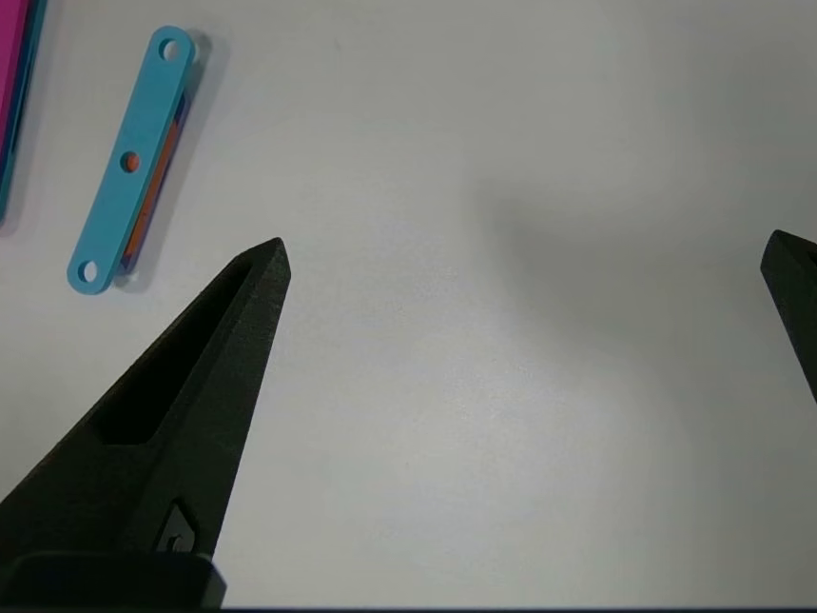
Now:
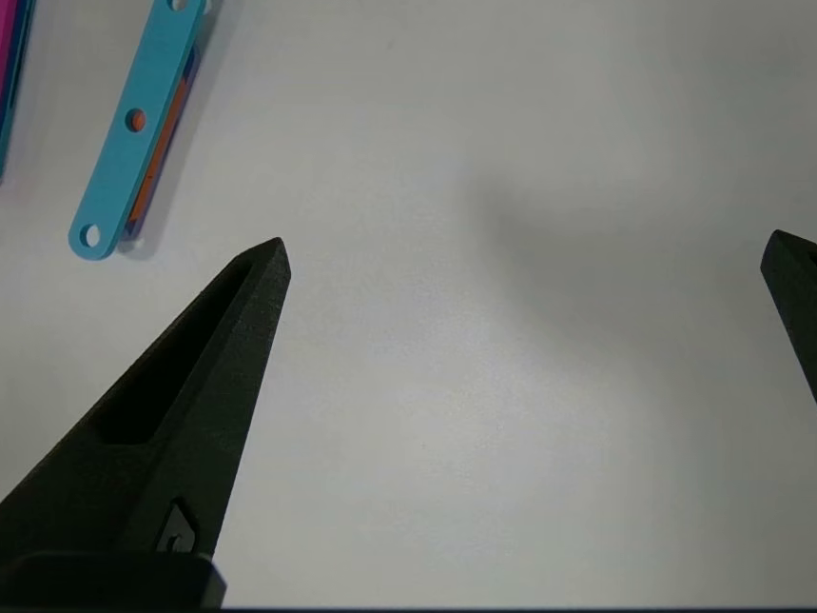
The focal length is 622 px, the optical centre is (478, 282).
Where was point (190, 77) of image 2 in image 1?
[181, 120]
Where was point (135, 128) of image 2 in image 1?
[130, 169]
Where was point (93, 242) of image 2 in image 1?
[91, 277]
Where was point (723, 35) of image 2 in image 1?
[674, 71]
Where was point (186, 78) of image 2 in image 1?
[178, 121]
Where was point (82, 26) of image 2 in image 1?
[79, 74]
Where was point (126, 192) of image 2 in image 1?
[121, 229]
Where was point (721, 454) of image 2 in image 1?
[686, 463]
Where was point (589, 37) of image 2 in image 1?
[551, 76]
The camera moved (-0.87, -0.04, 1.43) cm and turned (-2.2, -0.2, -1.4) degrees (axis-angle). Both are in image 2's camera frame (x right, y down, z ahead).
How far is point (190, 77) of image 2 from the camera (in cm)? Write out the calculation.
In image 1: (181, 120)
Lens distortion: small
Corrected for the turn = (181, 120) rotated by (2.2, 0.2, 1.4) degrees = (185, 87)
Parallax in y = 87 - 77 = 10 px
Pixels from centre = 87 - 282 = -195 px
Depth = (focal length * move down - pixels from centre * move ahead) / parallax = (622 * (-0.04) - (-195) * 1.43) / 10 = (-24.88 - (-278.85)) / 10 = 253.97 / 10 = 25.4 cm
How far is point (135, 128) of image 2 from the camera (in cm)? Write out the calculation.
In image 1: (130, 169)
Lens distortion: small
Corrected for the turn = (130, 169) rotated by (2.2, 0.2, 1.4) degrees = (133, 136)
Parallax in y = 136 - 128 = 8 px, too small to triangulate
Depth by eye ≈ 24.9 cm
